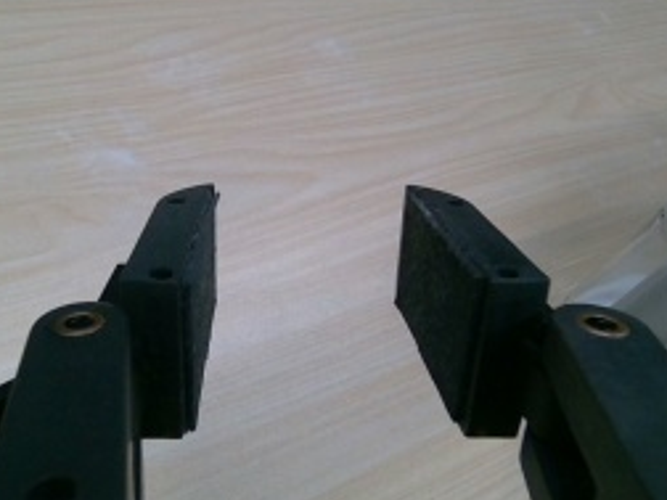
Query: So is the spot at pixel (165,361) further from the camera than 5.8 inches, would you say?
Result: No.
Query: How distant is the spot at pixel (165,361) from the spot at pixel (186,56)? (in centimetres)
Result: 27.0 centimetres.
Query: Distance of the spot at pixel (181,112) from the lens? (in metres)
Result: 0.284 metres.
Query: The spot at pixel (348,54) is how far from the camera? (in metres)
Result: 0.363 metres.
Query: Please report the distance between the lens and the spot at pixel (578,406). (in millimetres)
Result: 69 millimetres.
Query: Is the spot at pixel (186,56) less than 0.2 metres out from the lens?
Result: No.
